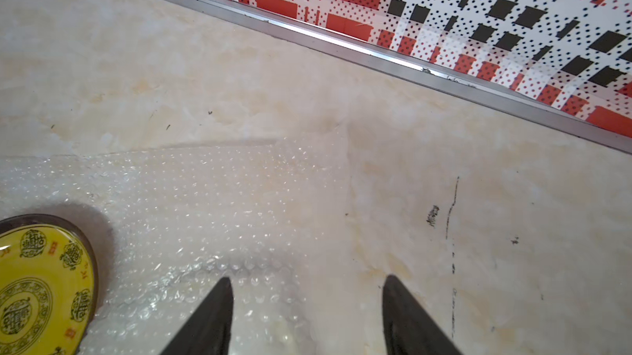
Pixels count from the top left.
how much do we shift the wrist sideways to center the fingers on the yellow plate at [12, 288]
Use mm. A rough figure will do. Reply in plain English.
Something like 254 millimeters left.
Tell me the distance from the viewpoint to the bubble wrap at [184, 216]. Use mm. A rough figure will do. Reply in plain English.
Around 258 millimeters.
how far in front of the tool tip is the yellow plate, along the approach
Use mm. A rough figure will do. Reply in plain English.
Approximately 88 millimeters.
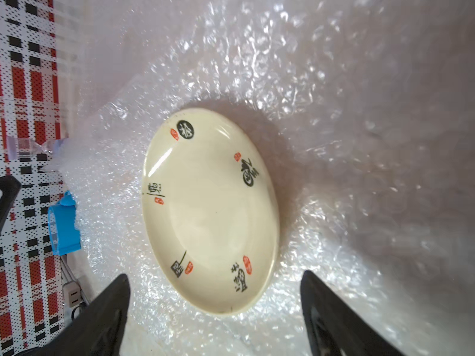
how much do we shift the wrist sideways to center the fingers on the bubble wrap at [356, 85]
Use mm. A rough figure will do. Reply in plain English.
Something like 71 millimeters right.
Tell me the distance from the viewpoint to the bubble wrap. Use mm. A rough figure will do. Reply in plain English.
Around 99 millimeters.
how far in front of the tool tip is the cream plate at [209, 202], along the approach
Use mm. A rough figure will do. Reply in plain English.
Approximately 79 millimeters.
